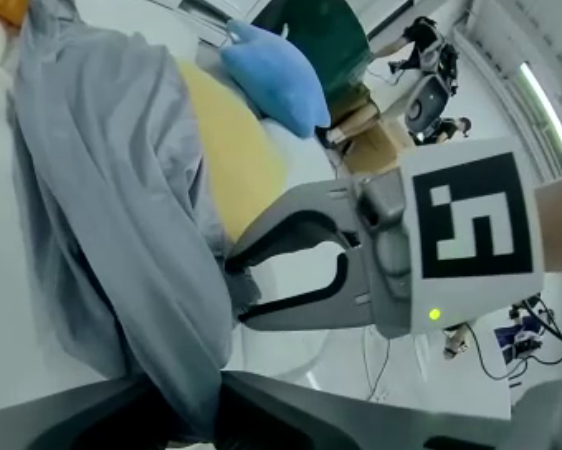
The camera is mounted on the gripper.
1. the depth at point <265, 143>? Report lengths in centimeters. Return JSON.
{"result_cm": 40.2}
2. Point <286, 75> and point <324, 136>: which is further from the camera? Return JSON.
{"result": "point <324, 136>"}
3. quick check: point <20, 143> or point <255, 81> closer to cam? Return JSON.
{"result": "point <20, 143>"}
